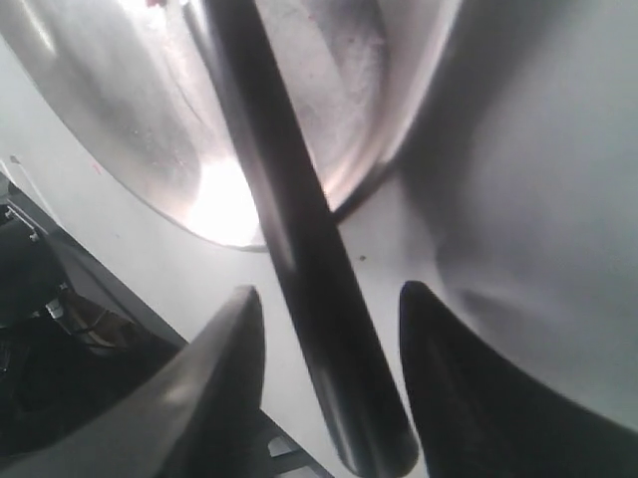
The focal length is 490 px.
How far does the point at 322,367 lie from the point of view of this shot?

Roughly 4.1 inches.

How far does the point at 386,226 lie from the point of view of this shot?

Roughly 5.4 inches.

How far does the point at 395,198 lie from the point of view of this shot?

Roughly 5.1 inches.

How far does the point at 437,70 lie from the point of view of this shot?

Roughly 3.8 inches.

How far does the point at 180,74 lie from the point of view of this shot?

Roughly 6.3 inches.

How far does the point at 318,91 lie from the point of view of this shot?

Roughly 4.6 inches.

